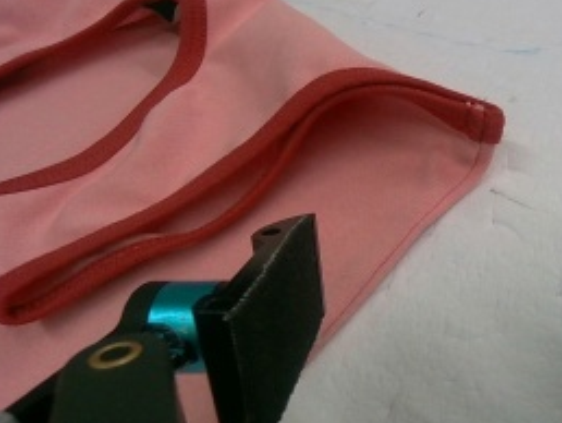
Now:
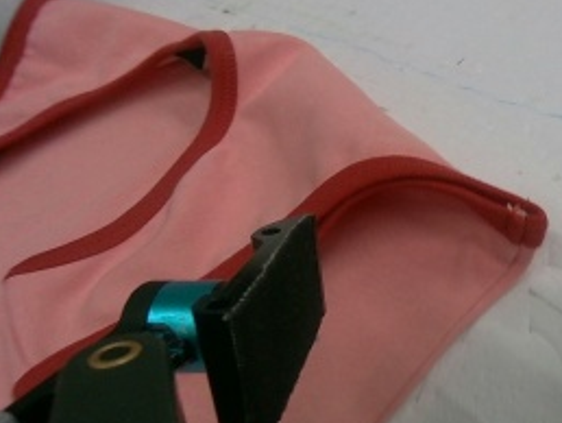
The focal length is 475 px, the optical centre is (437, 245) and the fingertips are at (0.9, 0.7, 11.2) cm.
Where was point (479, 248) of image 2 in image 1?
[443, 154]
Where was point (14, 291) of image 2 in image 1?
out of view
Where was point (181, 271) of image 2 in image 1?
[153, 190]
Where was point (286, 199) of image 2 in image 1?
[256, 120]
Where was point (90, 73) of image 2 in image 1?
[52, 32]
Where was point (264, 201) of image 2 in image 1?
[234, 127]
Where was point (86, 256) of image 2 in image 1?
[53, 182]
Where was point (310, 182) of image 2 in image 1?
[279, 100]
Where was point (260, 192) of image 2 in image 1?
[230, 121]
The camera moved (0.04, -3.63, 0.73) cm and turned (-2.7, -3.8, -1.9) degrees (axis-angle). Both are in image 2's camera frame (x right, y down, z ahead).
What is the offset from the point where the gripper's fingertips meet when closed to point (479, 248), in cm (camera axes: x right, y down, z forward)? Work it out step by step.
Same point in image 1: (443, 154)
Lens distortion: small
Without the rotation = (443, 154) rotated by (2.7, 3.8, 1.9) degrees = (478, 131)
Disparity in y = 131 − 248 = -117 px
Pixels from centre = 131 − 245 = -114 px
Depth = (focal length × move down − pixels from centre × move ahead) / disparity = (475 × (-3.63) − (-114) × 0.73) / (-117) = (-1724.25 − (-83.22)) / (-117) = -1641.03 / (-117) = 14.0 cm
Right of the camera = (x − centre x) × depth / focal length = (479 − 437) × 14.0 / 475 = 1.2 cm
Down from the camera = (y − centre y) × depth / focal length = (248 − 245) × 14.0 / 475 = 0.1 cm
Offset = (right, down, depth) − fingertips = (1.2, 0.1, 14.0) − (0.9, 0.7, 11.2) = (0.3, -0.6, 2.8) cm
If I closed now, would that point be between the fingertips? no
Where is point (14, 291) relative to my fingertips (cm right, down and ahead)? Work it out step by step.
Same point in image 1: out of view, so can't triangulate
Estimated depth ≈ 14.6 cm
Right of the camera = (x − centre x) × depth / focal length = (14 − 437) × 14.6 / 475 = -13.0 cm
Down from the camera = (y − centre y) × depth / focal length = (291 − 245) × 14.6 / 475 = 1.4 cm
Offset = (right, down, depth) − fingertips = (-13.0, 1.4, 14.6) − (0.9, 0.7, 11.2) = (-13.9, 0.7, 3.4) cm
If I closed now, would that point be between the fingertips? no
